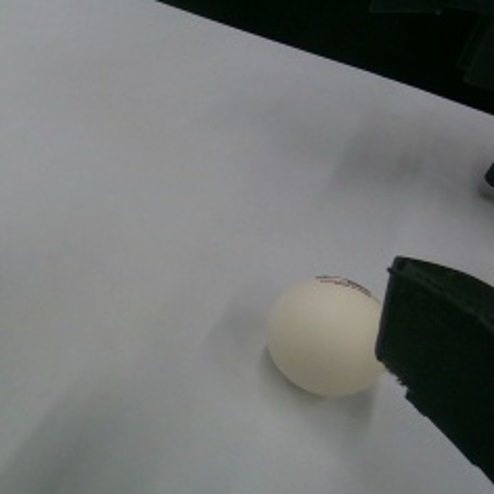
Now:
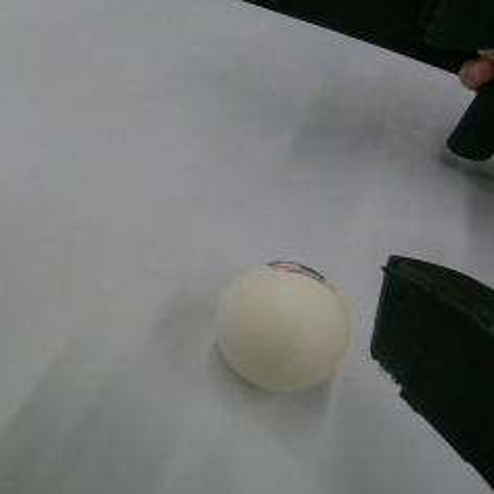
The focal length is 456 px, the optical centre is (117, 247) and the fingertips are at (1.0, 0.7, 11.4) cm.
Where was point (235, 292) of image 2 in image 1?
[284, 303]
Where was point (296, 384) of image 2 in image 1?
[342, 389]
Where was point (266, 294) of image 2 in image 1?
[314, 304]
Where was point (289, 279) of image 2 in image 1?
[337, 291]
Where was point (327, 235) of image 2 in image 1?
[368, 258]
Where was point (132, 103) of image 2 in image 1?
[182, 133]
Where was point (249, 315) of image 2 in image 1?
[300, 323]
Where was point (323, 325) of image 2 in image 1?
[369, 333]
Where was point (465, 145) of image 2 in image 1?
out of view
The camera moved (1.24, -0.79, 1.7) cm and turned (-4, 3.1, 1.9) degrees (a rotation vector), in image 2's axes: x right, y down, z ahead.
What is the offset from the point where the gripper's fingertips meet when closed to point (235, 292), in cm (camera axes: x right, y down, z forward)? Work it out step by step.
Same point in image 1: (284, 303)
Lens distortion: small
With the camera's turn undone = (284, 303) rotated by (4, -3.1, -1.9) degrees = (257, 265)
Parallax in y = 265 − 292 = -27 px
Pixels from centre = 265 − 247 = 18 px
Depth = (focal length × move down − pixels from centre × move ahead) ÷ parallax = (456 × (-0.79) − 18 × 1.7) ÷ (-27) = (-360.24 − 30.6) ÷ (-27) = -390.84 ÷ (-27) = 14.5 cm
Right of the camera = (x − centre x) × depth ÷ focal length = (235 − 117) × 14.5 ÷ 456 = 3.8 cm
Down from the camera = (y − centre y) × depth ÷ focal length = (292 − 247) × 14.5 ÷ 456 = 1.4 cm
Offset = (right, down, depth) − fingertips = (3.8, 1.4, 14.5) − (1.0, 0.7, 11.4) = (2.8, 0.7, 3.1) cm
Is that point where the fingertips would close? no
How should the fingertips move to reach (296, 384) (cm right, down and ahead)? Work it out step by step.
Same point in image 1: (342, 389)
Lens distortion: small
With the camera's turn undone = (342, 389) rotated by (4, -3.1, -1.9) degrees = (312, 345)
Parallax in y = 345 − 384 = -39 px
Pixels from centre = 345 − 247 = 98 px
Depth = (focal length × move down − pixels from centre × move ahead) ÷ parallax = (456 × (-0.79) − 98 × 1.7) ÷ (-39) = (-360.24 − 166.6) ÷ (-39) = -526.84 ÷ (-39) = 13.5 cm
Right of the camera = (x − centre x) × depth ÷ focal length = (296 − 117) × 13.5 ÷ 456 = 5.3 cm
Down from the camera = (y − centre y) × depth ÷ focal length = (384 − 247) × 13.5 ÷ 456 = 4.1 cm
Offset = (right, down, depth) − fingertips = (5.3, 4.1, 13.5) − (1.0, 0.7, 11.4) = (4.3, 3.4, 2.1) cm
Is that point where the fingertips would close? no
